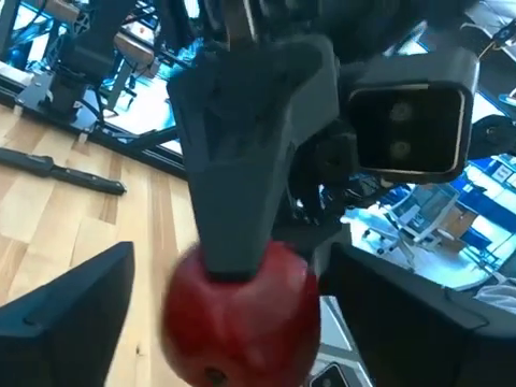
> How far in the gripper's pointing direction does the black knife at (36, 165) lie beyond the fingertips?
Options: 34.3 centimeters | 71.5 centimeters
34.3 centimeters
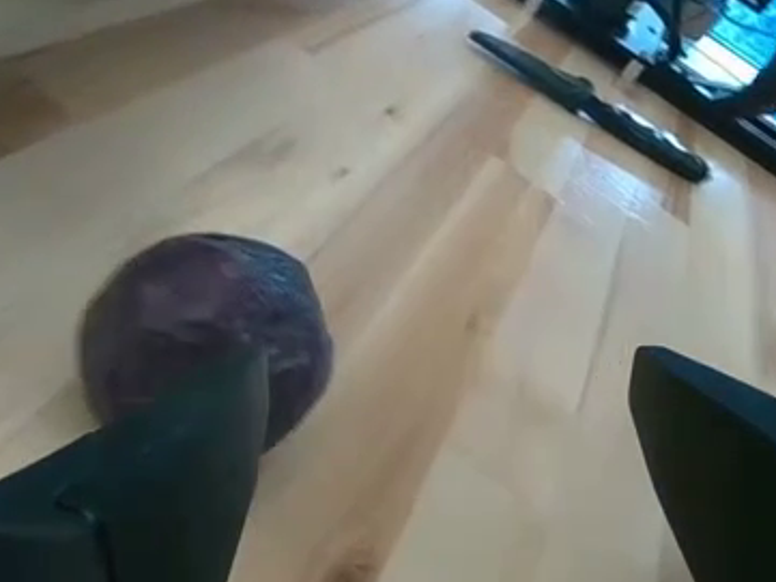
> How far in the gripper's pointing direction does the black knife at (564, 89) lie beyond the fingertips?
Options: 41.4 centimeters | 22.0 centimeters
41.4 centimeters
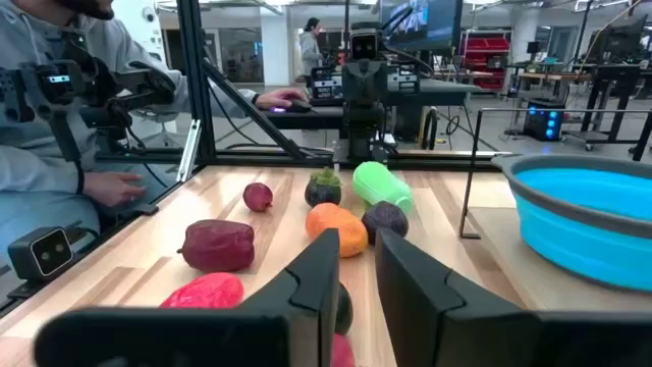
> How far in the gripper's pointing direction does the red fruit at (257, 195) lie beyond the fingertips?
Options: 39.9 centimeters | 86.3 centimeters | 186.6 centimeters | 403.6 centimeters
39.9 centimeters
